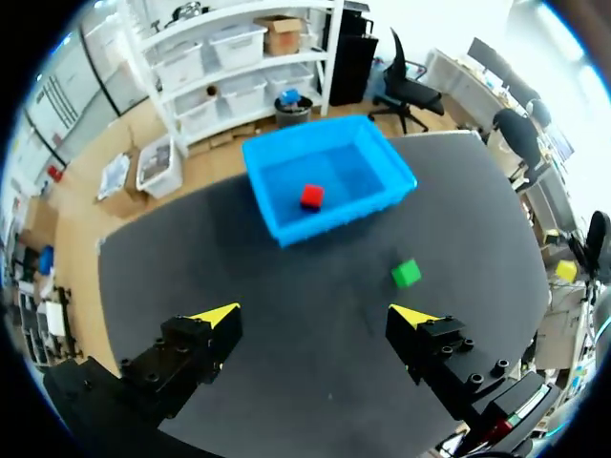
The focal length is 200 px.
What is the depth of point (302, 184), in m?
0.335
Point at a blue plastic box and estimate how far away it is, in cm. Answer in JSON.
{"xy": [342, 155], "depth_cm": 36.5}
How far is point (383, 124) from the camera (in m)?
1.475
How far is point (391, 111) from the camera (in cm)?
139.5
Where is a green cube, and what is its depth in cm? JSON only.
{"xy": [406, 274], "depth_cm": 26.8}
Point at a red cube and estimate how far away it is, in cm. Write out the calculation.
Location: (312, 195)
Endpoints: (309, 208), (315, 185)
Size in pixels = sqrt((315 - 309)**2 + (208 - 185)**2) = 24 px
Actual size ~ 3.5 cm
Distance from the camera = focal length * actual size / size in pixels = 200 * 3.5 / 24 = 29.2 cm
